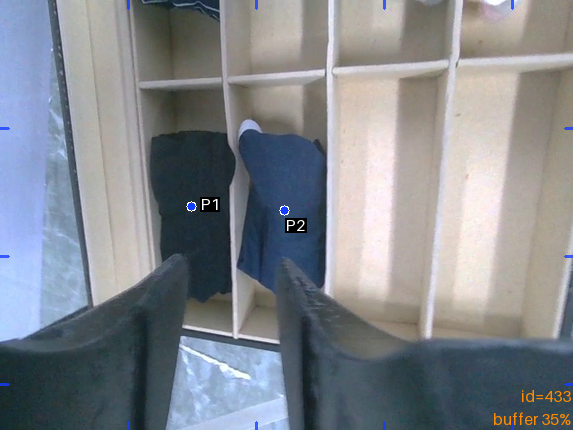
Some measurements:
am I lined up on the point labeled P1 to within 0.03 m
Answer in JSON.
{"answer": false}
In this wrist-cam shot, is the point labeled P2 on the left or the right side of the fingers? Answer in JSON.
{"answer": "right"}
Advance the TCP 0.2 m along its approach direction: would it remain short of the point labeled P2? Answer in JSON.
{"answer": false}
